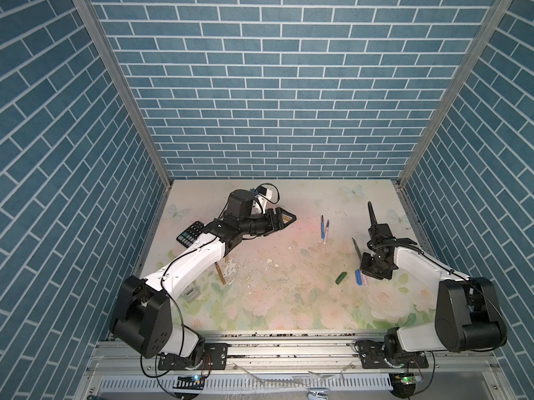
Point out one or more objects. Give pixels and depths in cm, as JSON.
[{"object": "green pen cap", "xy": [340, 277], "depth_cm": 91.3}]
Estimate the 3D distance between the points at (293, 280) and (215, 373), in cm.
37.5
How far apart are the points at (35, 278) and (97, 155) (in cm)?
38.7
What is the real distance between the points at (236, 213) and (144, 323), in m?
0.300
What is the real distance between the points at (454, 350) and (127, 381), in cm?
84.0
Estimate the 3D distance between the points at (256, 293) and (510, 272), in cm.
76.8
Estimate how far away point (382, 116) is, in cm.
100.1
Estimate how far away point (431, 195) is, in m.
1.058
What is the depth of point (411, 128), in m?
1.047
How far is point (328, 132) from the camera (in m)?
1.054
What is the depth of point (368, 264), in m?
0.823
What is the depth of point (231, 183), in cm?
123.1
